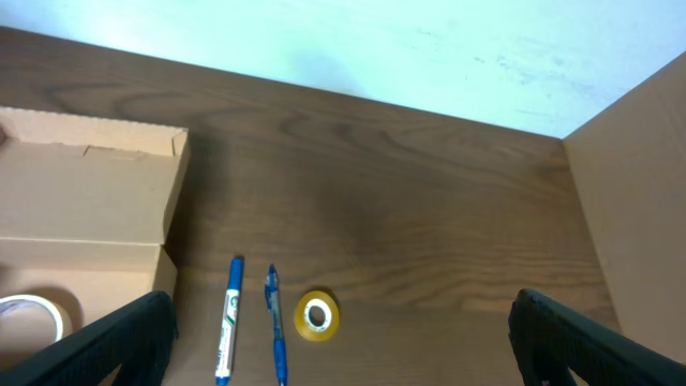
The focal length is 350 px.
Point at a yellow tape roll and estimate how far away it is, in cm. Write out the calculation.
Pixel: (315, 331)
Edge pixels: (316, 291), (316, 340)
Size in pixels = 340 − 291 = 49 px
Real size ≈ 5.8 cm
Distance = focal length × real size ÷ size in pixels = 350 × 5.8 ÷ 49 = 41.4 cm
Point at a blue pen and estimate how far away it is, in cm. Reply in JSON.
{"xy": [225, 344], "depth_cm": 39.0}
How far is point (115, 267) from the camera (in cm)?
39.2
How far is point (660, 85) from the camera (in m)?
0.532
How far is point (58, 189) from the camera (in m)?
0.354
